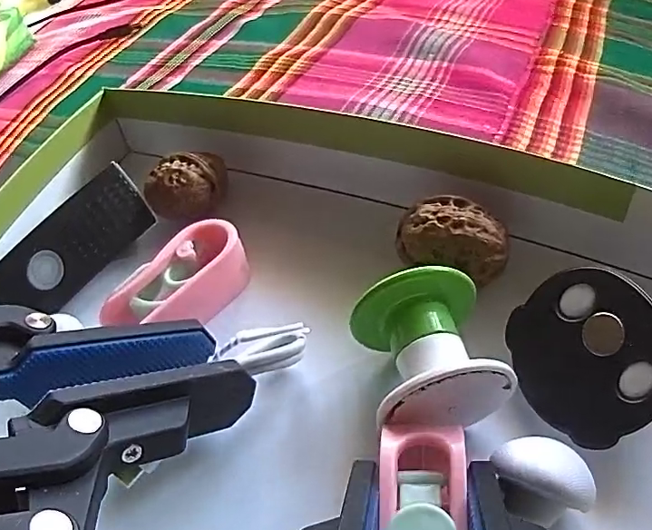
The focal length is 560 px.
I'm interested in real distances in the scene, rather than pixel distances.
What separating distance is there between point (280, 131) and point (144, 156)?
77 mm

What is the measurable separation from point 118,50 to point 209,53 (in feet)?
0.255

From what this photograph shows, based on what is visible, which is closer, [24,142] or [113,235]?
[113,235]

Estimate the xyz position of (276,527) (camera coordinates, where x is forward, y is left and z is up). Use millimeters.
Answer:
(127, 14, -64)

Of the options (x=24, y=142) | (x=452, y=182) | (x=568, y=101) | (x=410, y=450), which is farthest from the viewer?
(x=24, y=142)

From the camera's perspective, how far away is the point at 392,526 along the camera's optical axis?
0.095 meters

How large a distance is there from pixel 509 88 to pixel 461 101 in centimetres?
2.4

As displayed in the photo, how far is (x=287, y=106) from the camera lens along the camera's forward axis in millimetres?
177

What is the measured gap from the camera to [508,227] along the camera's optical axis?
167mm

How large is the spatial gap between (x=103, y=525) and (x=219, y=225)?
3.71 inches

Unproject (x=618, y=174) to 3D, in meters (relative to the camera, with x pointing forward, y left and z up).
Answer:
(0.189, -0.108, 0.037)

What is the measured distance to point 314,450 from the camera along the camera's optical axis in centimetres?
13.8

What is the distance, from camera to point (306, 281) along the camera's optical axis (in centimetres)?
17.4

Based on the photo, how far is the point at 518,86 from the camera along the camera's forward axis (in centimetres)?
23.0

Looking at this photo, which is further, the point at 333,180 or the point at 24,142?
the point at 24,142

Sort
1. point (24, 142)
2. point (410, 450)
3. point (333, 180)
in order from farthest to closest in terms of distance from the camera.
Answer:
point (24, 142), point (333, 180), point (410, 450)

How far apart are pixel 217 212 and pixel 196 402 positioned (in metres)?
0.092

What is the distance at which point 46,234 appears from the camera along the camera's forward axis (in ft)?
0.563

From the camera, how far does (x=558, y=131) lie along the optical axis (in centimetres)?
20.7

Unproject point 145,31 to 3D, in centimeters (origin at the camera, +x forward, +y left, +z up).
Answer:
(33.1, 12.1, 15.4)

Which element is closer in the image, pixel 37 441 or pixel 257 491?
pixel 37 441

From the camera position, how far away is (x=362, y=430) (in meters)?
0.140
